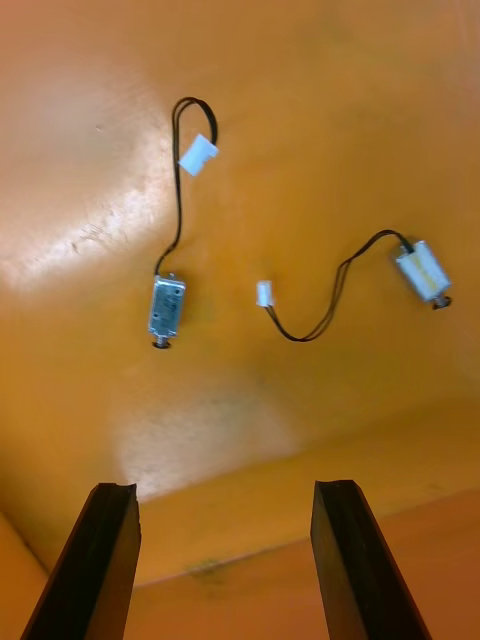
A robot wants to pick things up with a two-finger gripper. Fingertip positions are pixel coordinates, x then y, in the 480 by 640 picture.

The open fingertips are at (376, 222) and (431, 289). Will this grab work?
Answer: No

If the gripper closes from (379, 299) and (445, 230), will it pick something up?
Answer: Yes

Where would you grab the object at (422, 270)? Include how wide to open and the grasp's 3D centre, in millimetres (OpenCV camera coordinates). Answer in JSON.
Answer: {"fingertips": [[379, 300], [455, 242]], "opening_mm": 34, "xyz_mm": [69, -14, 145]}

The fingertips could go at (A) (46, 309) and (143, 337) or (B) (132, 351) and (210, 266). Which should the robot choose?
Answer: B

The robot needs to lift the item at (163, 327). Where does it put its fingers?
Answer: [[124, 301], [211, 317]]

